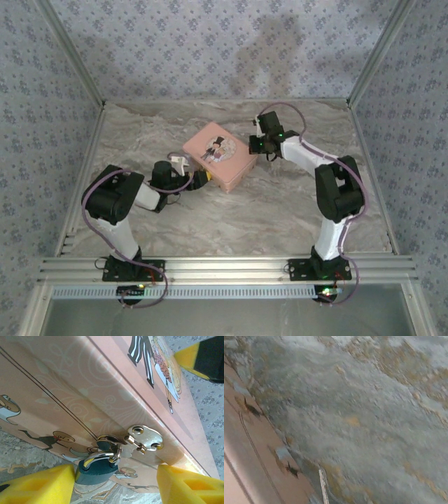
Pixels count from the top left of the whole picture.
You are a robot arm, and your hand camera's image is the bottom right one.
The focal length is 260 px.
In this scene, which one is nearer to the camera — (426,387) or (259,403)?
(426,387)

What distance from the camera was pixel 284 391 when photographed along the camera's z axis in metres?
0.199

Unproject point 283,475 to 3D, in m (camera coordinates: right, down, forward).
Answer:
(-0.028, 0.030, 0.140)

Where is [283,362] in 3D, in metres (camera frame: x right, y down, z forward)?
(-0.041, -0.045, 0.204)

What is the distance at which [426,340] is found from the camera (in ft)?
0.611

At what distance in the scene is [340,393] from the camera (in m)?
0.190

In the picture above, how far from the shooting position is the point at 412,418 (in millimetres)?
177

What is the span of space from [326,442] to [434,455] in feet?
0.237

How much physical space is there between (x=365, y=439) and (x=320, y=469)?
37 mm

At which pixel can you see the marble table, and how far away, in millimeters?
(436, 404), 176 millimeters

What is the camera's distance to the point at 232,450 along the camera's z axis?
10.4 centimetres

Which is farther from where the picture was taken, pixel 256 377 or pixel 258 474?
pixel 256 377

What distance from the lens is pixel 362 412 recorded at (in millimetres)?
184

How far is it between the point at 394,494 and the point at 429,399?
0.067 meters

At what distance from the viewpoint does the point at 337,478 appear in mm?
178

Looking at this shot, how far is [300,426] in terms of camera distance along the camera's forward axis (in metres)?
0.191

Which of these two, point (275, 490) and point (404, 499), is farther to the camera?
point (404, 499)

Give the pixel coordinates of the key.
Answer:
[325,495]

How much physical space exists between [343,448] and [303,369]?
0.068m
